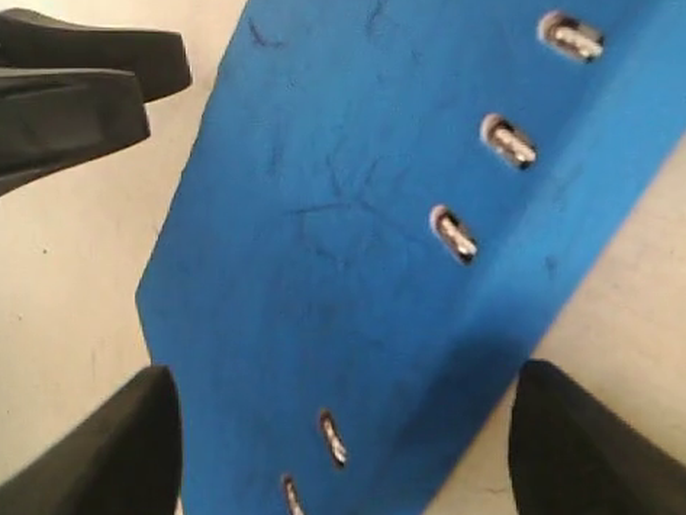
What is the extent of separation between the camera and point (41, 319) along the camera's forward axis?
1.248 ft

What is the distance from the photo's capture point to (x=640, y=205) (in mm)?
117

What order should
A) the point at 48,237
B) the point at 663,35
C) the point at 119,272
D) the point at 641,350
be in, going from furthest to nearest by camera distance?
1. the point at 48,237
2. the point at 119,272
3. the point at 641,350
4. the point at 663,35

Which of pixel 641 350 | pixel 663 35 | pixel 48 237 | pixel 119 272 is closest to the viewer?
pixel 663 35

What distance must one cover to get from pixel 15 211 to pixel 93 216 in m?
0.16

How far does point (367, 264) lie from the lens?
0.423 feet

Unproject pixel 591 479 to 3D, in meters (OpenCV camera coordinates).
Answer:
(0.029, 0.026, 0.086)

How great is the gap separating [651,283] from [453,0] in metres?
0.06

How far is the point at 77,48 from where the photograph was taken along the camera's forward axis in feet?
0.76

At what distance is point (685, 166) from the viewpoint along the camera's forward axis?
111 mm

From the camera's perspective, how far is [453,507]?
14.0 cm

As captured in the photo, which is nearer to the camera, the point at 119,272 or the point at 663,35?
the point at 663,35

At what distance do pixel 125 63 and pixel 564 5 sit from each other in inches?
6.87

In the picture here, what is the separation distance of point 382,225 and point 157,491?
2.22 inches

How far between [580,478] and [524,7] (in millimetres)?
67

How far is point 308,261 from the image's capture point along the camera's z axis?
0.15 meters

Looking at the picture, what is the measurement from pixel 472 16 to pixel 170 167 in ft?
0.58

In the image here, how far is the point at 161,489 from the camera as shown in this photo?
112 mm

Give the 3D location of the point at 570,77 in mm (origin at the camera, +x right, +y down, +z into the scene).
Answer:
(31, -25, 98)

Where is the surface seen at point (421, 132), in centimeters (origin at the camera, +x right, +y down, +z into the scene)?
(1.3, -2.2, 12.2)

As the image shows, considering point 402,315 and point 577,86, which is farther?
point 402,315

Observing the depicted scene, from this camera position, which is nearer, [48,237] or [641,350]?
[641,350]

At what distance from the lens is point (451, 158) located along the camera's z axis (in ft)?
0.38
